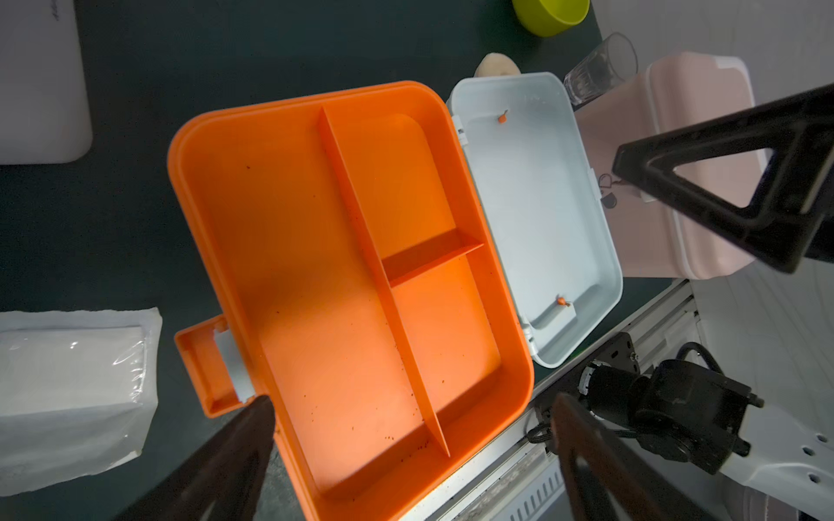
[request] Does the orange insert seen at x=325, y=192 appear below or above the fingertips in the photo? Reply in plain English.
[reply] The orange insert seen at x=325, y=192 appears above the fingertips in the photo.
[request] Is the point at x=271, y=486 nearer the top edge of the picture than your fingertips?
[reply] No.
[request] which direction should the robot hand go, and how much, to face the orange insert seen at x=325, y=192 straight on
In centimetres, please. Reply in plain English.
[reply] I'd say 5.1 centimetres to the left and 4.0 centimetres up.
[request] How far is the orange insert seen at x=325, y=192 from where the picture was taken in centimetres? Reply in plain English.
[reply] Estimated at 17.2 centimetres.
